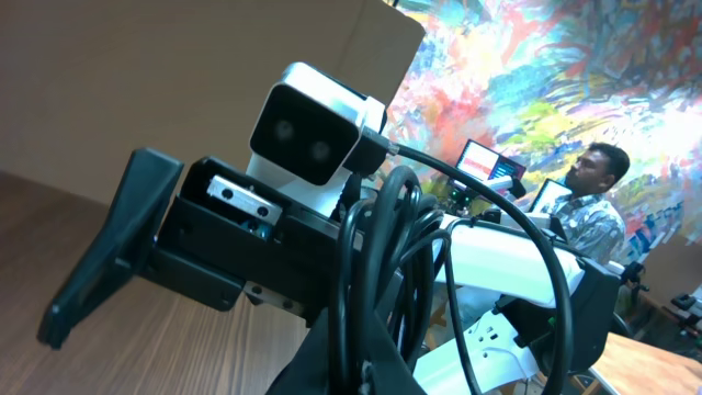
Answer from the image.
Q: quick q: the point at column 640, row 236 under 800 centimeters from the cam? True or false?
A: True.
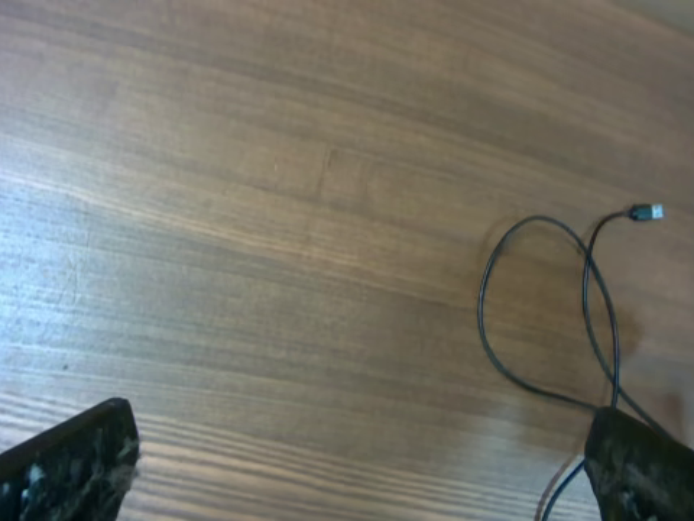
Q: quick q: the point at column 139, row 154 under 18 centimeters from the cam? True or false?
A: False.
